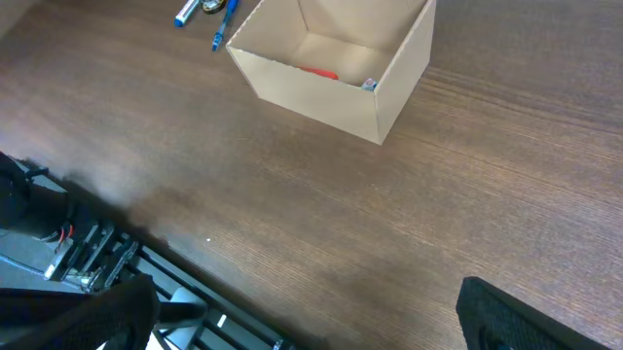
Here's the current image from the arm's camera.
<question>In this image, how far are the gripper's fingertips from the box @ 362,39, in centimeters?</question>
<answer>41.1 cm.</answer>
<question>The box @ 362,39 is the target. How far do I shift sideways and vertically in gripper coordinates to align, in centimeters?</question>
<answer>Right 7.1 cm, up 6.0 cm.</answer>
